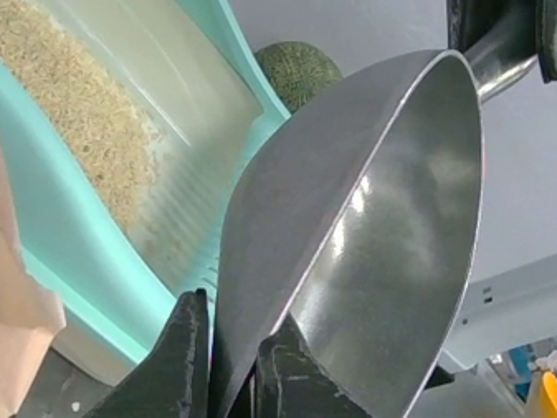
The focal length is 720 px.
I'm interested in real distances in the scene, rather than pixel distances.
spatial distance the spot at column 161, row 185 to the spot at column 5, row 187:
38.9 centimeters.
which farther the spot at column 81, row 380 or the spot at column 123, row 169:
The spot at column 123, row 169.
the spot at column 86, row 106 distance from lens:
62.7 centimeters.
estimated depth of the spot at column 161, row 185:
67.6 centimeters.
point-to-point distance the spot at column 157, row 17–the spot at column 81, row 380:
33.5 centimeters.
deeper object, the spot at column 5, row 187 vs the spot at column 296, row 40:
The spot at column 296, row 40.
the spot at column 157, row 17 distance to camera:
65.8 centimeters.
